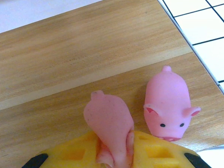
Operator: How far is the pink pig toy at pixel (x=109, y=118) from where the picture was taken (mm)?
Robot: About 82 mm.
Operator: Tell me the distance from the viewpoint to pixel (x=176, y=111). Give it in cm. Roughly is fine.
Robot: Estimated at 9 cm.
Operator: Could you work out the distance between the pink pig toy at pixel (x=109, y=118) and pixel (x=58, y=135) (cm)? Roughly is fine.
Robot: Estimated: 6 cm.
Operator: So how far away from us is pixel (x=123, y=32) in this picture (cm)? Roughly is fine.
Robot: Roughly 16 cm.
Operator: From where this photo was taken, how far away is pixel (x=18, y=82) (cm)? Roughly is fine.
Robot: About 15 cm from the camera.
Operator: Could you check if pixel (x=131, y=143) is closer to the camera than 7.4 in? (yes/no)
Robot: yes
